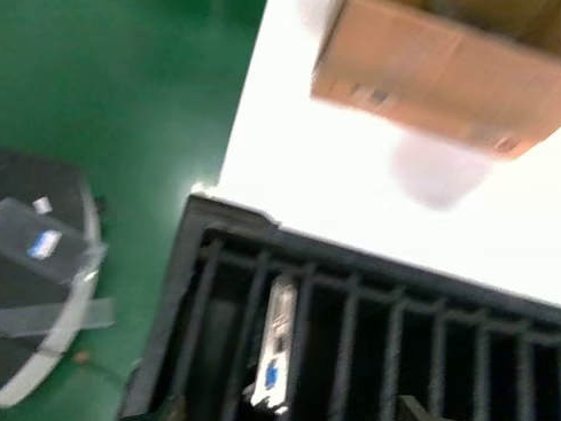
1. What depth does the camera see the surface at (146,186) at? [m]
Approximately 1.274 meters
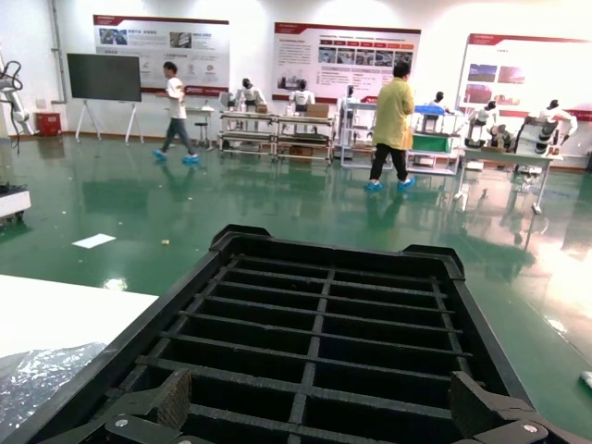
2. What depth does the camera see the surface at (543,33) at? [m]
Approximately 5.495 meters
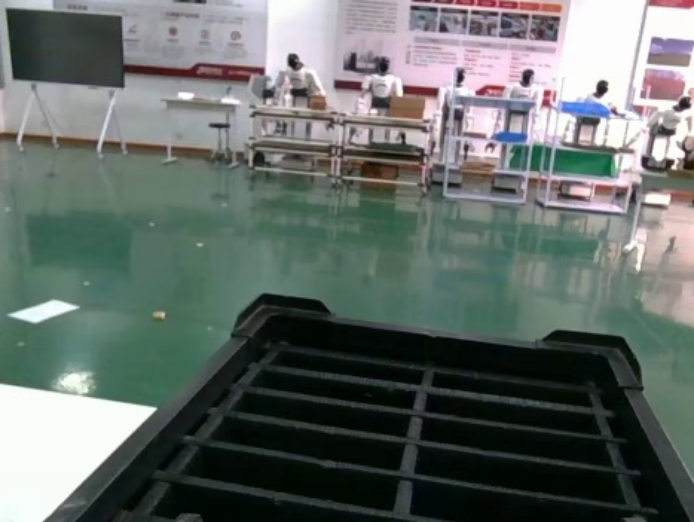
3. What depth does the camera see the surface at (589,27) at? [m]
Approximately 5.872 meters
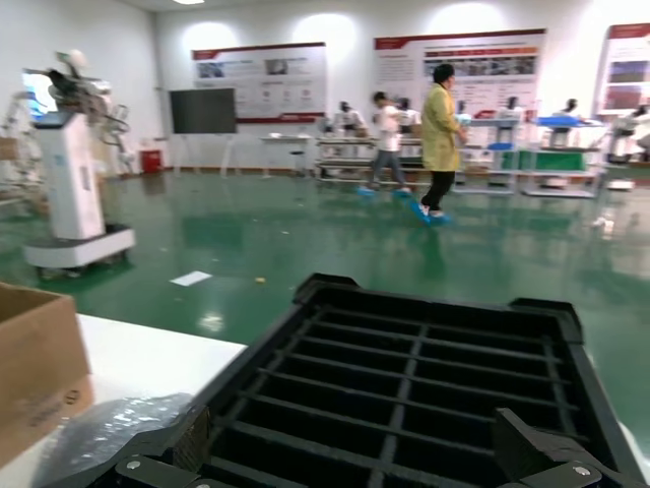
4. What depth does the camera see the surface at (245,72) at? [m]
Approximately 6.948 meters
